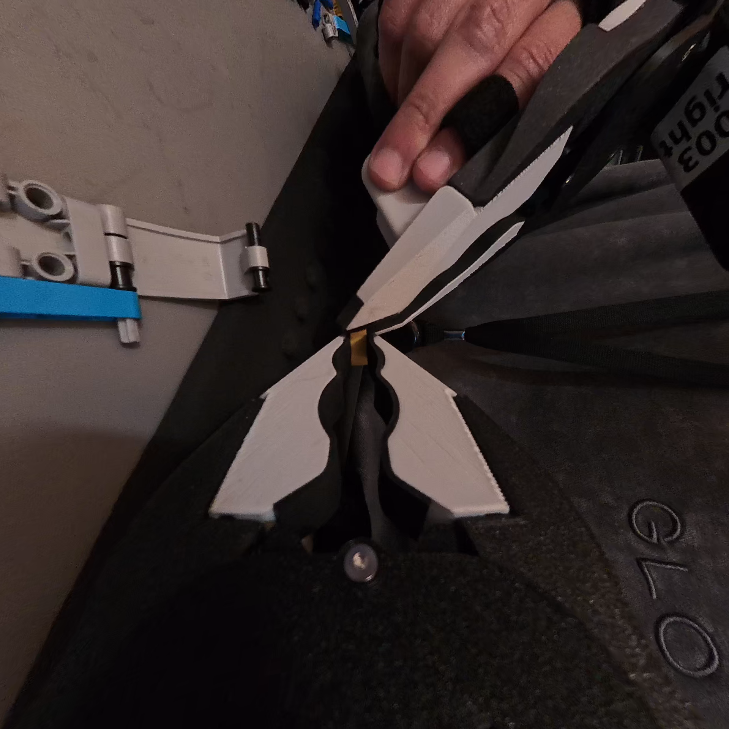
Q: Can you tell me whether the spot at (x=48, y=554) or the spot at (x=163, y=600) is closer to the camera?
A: spot at (x=163, y=600)
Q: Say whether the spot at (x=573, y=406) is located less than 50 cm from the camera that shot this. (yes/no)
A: Yes
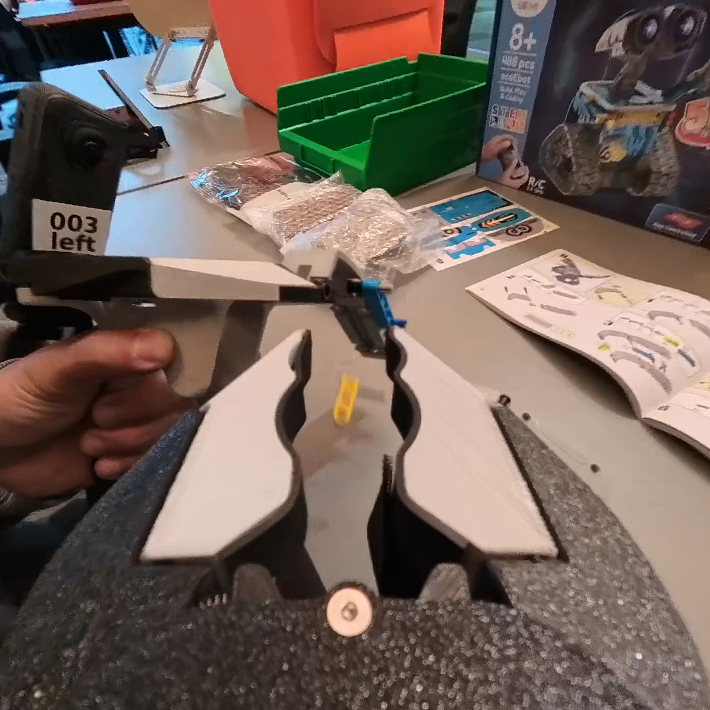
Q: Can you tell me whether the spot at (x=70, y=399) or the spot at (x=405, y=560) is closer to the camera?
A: spot at (x=70, y=399)
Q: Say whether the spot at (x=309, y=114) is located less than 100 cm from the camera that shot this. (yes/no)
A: Yes
